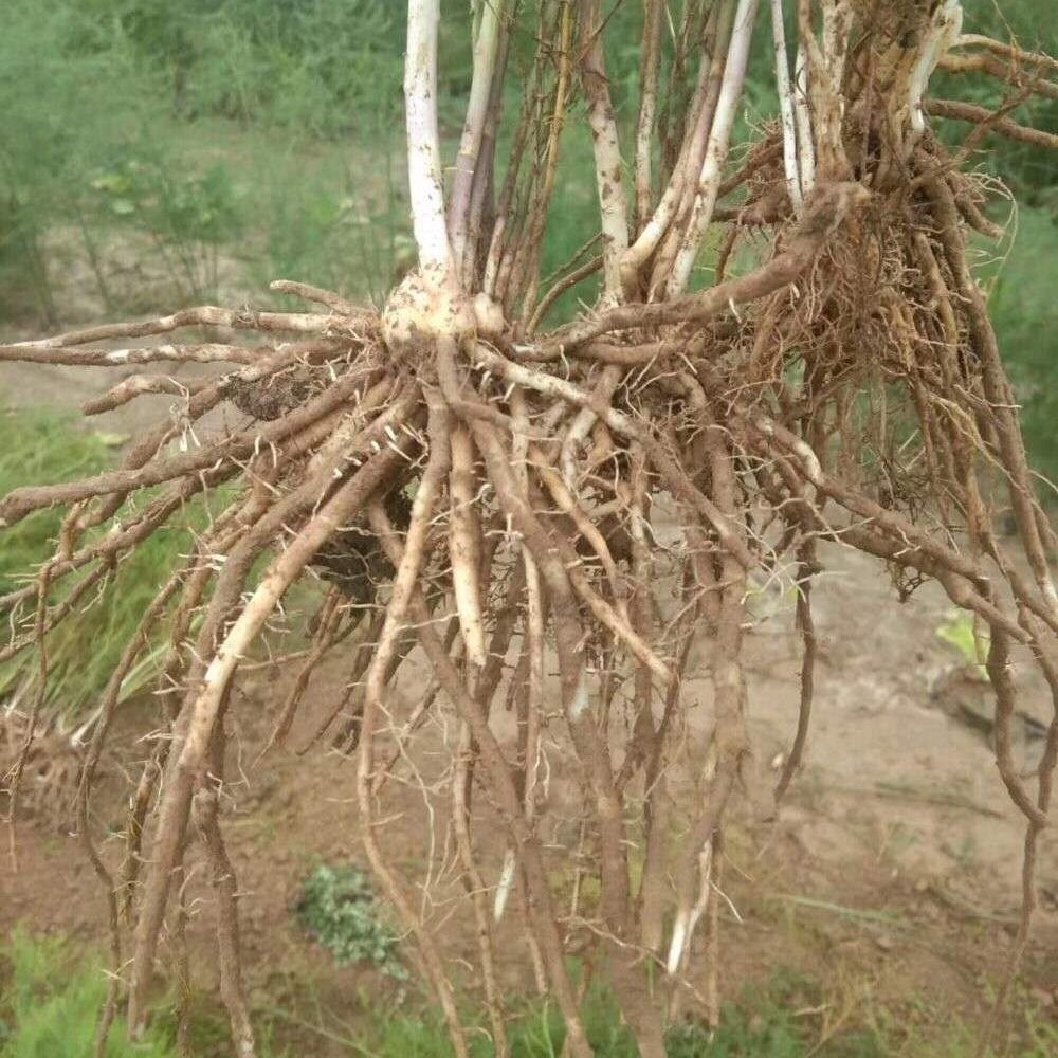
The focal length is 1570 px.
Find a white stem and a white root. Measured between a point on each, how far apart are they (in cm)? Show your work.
White stem: pixel (803, 123), depth ~ 55.4 cm
White root: pixel (466, 545), depth ~ 54.6 cm
Offset across the image ~ 19.1 cm
Depth offset = 55.4 - 54.6 = 0.8 cm
Total distance = sqrt(offset across the image**2 + depth offset**2) = sqrt(19.1**2 + 0.8**2) = 19.1 cm
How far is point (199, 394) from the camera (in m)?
0.601
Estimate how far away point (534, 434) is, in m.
0.548
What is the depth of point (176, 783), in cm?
51.6
